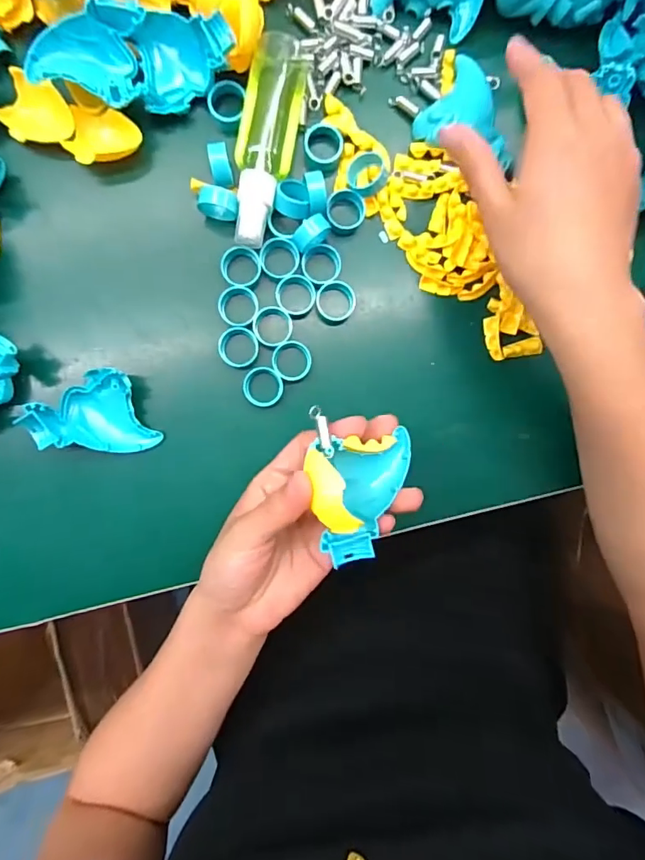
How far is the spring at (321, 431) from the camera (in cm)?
25.4
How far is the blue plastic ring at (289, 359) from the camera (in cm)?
32.1
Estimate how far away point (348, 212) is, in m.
0.31
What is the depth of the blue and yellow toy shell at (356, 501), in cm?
25.2
